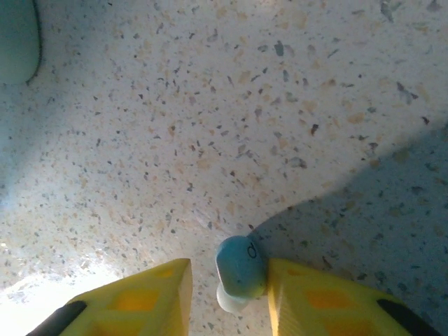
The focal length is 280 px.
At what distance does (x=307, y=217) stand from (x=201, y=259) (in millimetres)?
47

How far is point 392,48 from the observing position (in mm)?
76

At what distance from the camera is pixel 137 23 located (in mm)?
120

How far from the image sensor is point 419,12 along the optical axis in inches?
2.87

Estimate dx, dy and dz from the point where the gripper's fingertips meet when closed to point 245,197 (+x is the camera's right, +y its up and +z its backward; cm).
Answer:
(0.6, 2.5, -0.7)

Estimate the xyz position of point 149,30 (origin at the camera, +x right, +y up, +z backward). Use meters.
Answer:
(-0.032, 0.060, -0.117)

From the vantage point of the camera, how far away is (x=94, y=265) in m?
0.14

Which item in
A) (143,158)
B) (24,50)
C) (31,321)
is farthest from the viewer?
(31,321)

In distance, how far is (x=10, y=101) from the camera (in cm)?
17.5

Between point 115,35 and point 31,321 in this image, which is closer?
point 115,35

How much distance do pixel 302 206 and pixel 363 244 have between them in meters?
0.02

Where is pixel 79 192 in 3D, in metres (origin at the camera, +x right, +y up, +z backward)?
(-0.078, -0.012, -0.146)

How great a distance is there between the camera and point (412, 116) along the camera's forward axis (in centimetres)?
7.5

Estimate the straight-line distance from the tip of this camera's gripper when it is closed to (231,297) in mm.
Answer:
10

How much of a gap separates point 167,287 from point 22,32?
156 mm

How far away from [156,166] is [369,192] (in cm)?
8.3

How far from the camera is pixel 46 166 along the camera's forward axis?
159mm

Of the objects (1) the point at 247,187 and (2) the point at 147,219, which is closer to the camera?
(1) the point at 247,187

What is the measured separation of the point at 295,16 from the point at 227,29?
0.082 ft

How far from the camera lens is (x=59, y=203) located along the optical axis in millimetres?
155

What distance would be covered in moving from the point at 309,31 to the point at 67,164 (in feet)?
0.45

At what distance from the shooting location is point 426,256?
0.247ft

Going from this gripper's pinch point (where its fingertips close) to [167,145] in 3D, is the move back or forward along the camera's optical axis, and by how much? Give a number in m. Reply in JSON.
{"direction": "forward", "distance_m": 0.023}

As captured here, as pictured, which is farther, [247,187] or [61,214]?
[61,214]

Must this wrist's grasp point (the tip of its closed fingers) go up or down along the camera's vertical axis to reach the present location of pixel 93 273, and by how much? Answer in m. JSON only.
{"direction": "down", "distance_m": 0.020}

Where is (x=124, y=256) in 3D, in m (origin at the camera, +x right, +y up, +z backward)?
(-0.049, -0.042, -0.133)

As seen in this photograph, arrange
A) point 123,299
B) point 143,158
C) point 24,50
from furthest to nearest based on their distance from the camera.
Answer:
1. point 24,50
2. point 143,158
3. point 123,299
